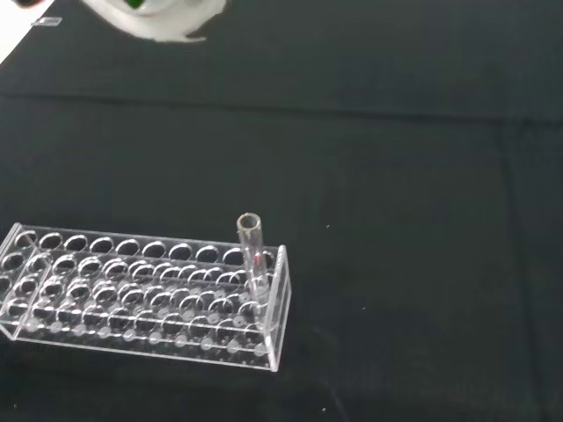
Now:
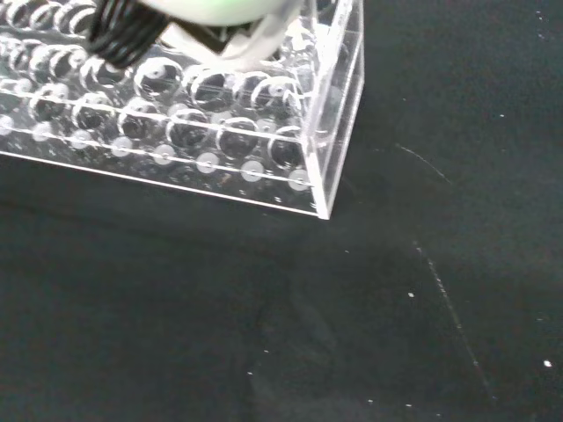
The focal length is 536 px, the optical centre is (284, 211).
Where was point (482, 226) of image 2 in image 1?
[357, 368]
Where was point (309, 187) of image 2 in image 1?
[265, 354]
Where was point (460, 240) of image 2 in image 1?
[347, 377]
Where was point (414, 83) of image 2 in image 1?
[317, 291]
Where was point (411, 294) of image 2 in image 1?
[324, 409]
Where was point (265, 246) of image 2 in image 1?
[242, 390]
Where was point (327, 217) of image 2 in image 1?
[276, 370]
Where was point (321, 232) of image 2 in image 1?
[273, 380]
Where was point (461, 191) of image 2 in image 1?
[346, 350]
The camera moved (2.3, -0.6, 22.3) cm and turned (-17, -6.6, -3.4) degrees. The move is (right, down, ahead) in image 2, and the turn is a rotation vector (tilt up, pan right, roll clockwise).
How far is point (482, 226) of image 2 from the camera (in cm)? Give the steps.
Same point in image 1: (357, 368)
Lens distortion: small
Without the rotation = (357, 368) rotated by (17, 6.6, 3.4) degrees = (412, 212)
Disparity in x = 412 - 482 = -70 px
Pixels from centre = 412 - 284 = 128 px
Depth = (focal length * move right - pixels from centre * move ahead) / disparity = (536 * 2.3 - 128 * 22.3) / (-70) = (1232.8 - 2854.4) / (-70) = -1621.6 / (-70) = 23.2 cm
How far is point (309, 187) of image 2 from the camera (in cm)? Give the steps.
Same point in image 1: (265, 354)
Lens distortion: small
Without the rotation = (265, 354) rotated by (17, 6.6, 3.4) degrees = (323, 192)
Disparity in x = 323 - 309 = 14 px
Pixels from centre = 323 - 284 = 39 px
Depth = (focal length * move right - pixels from centre * move ahead) / disparity = (536 * 2.3 - 39 * 22.3) / 14 = (1232.8 - 869.7) / 14 = 363.1 / 14 = 25.9 cm
